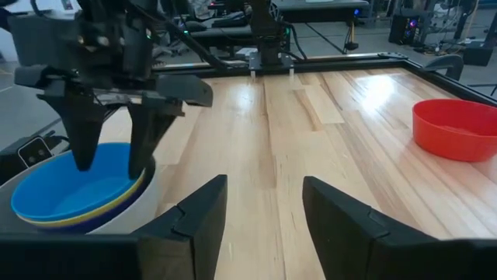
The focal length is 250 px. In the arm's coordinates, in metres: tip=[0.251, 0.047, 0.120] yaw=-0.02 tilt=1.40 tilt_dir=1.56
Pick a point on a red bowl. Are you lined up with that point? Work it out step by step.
Red bowl: at (454, 124)
Spot straight below the gripper: below the image
Gap right in the image: about 0.307 m
Gap up in the image: about 0.265 m
Image right, in the arm's axes = (cos(yaw), sin(yaw)) = (cos(-0.02), sin(-0.02)) = (1.000, -0.020)
Image up, in the arm's axes = (-sin(yaw), cos(yaw)) = (0.020, 1.000)
Move = gap right * image right + gap up * image up = 0.307 * (1.000, -0.020) + 0.265 * (0.020, 1.000) = (0.312, 0.259) m
Target = tip + move = (0.251, 0.047) + (0.312, 0.259) = (0.563, 0.306) m
Distance to move = sqrt(0.312^2 + 0.259^2) = 0.405 m
Lined up (within 0.02 m)? 0.405 >= 0.02, so no
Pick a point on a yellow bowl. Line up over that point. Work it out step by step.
Yellow bowl: at (67, 222)
Spot straight below the gripper: below the image
Gap right in the image: about -0.162 m
Gap up in the image: about 0.057 m
Image right, in the arm's axes = (cos(yaw), sin(yaw)) = (cos(-0.02), sin(-0.02)) = (1.000, -0.020)
Image up, in the arm's axes = (-sin(yaw), cos(yaw)) = (0.020, 1.000)
Move = gap right * image right + gap up * image up = -0.162 * (1.000, -0.020) + 0.057 * (0.020, 1.000) = (-0.161, 0.060) m
Target = tip + move = (0.251, 0.047) + (-0.161, 0.060) = (0.090, 0.107) m
Distance to move = sqrt((-0.161)^2 + 0.060^2) = 0.172 m
Lined up already (within 0.02 m)? 0.172 >= 0.02, so no
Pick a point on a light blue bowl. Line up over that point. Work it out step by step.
Light blue bowl: at (60, 191)
Spot straight below the gripper: below the image
Gap right in the image: about -0.220 m
Gap up in the image: about 0.122 m
Image right, in the arm's axes = (cos(yaw), sin(yaw)) = (cos(-0.02), sin(-0.02)) = (1.000, -0.020)
Image up, in the arm's axes = (-sin(yaw), cos(yaw)) = (0.020, 1.000)
Move = gap right * image right + gap up * image up = -0.220 * (1.000, -0.020) + 0.122 * (0.020, 1.000) = (-0.218, 0.126) m
Target = tip + move = (0.251, 0.047) + (-0.218, 0.126) = (0.033, 0.173) m
Distance to move = sqrt((-0.218)^2 + 0.126^2) = 0.252 m
Lined up already (within 0.02 m)? 0.252 >= 0.02, so no
